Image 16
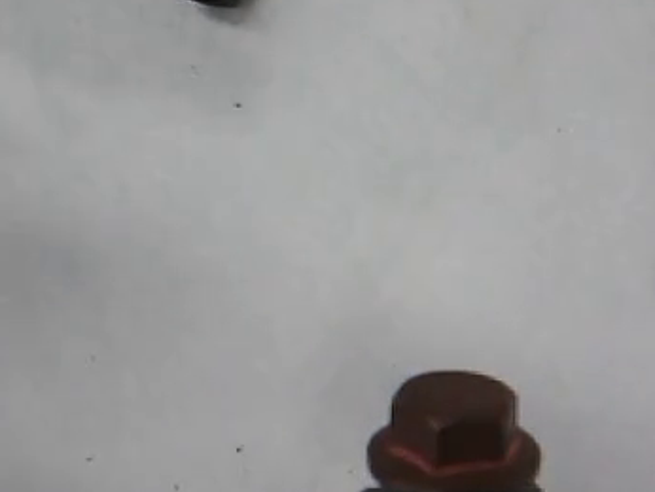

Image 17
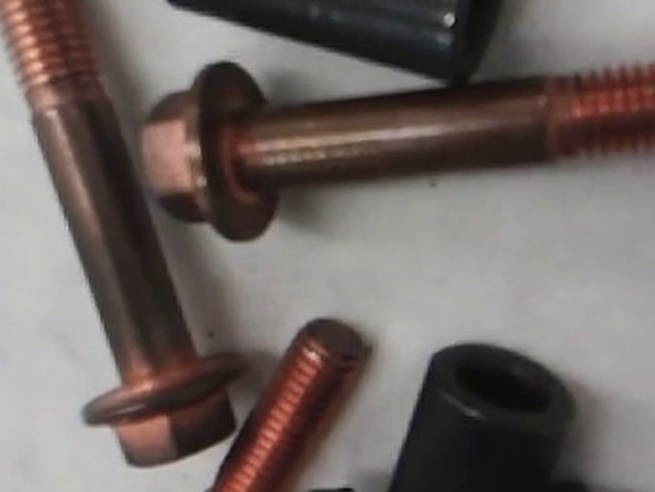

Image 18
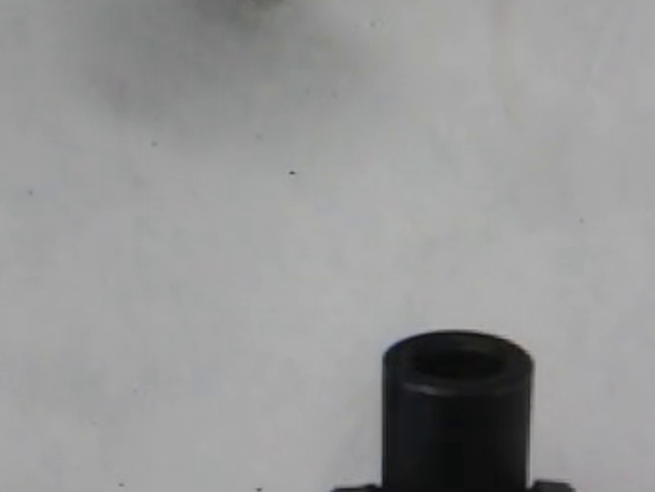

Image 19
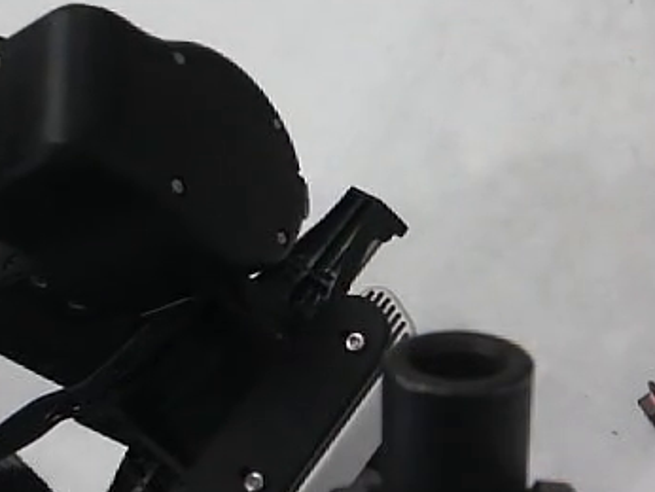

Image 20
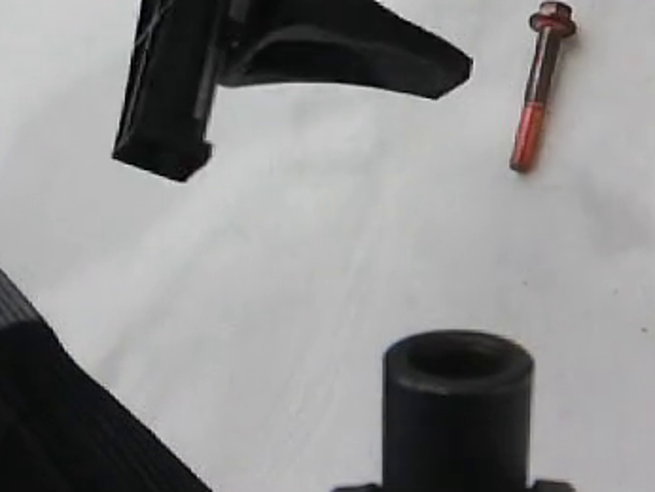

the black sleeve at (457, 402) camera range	0.099 metres.
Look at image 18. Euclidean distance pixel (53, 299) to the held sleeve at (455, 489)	0.266 metres.
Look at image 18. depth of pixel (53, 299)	0.345 metres.
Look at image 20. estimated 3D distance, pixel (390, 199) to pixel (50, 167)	0.214 metres.
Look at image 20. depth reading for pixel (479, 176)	0.398 metres.
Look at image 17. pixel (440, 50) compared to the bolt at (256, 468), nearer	Pixel (440, 50).
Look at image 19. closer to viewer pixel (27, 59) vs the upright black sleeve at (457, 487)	The upright black sleeve at (457, 487).
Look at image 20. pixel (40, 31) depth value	0.578 metres.
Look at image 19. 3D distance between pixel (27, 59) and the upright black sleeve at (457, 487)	0.136 metres.
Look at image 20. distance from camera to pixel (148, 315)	0.462 metres.
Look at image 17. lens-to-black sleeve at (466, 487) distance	0.101 metres.
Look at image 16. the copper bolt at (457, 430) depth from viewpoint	0.090 metres.
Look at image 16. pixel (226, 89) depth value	0.297 metres.
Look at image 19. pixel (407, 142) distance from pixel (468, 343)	0.342 metres.
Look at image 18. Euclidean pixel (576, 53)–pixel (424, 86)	0.051 metres.
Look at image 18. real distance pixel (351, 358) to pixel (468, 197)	0.066 metres.
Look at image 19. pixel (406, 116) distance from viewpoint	0.456 metres.
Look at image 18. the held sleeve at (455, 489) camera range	0.103 metres.
